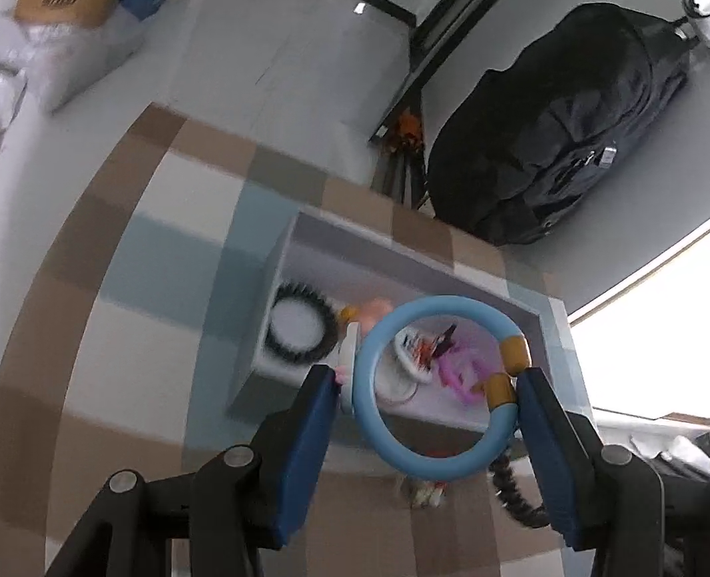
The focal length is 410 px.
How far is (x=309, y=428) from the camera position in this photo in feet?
0.303

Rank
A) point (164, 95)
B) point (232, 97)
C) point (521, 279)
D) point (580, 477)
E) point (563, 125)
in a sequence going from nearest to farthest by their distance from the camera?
point (580, 477) < point (521, 279) < point (563, 125) < point (164, 95) < point (232, 97)

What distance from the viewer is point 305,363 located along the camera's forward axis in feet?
0.763

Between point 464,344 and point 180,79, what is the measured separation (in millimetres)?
1042

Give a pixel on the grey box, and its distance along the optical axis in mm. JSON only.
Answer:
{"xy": [320, 249], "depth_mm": 236}

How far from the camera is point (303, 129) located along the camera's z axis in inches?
42.04

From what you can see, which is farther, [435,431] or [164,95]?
[164,95]

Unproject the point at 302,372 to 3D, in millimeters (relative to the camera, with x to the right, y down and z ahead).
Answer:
(-30, 47, 229)

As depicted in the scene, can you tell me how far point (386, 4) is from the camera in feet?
6.524

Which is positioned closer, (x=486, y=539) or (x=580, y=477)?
(x=580, y=477)

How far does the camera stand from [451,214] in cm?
61.6

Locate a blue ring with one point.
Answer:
[436,389]

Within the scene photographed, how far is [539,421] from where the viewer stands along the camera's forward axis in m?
0.089

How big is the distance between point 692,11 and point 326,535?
25.33 inches

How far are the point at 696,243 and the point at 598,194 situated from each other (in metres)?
0.172

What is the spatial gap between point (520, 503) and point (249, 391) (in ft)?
0.390

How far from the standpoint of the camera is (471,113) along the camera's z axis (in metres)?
0.602

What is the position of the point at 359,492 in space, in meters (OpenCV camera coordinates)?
(-0.001, 0.111, 0.206)

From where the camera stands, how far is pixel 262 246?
267mm
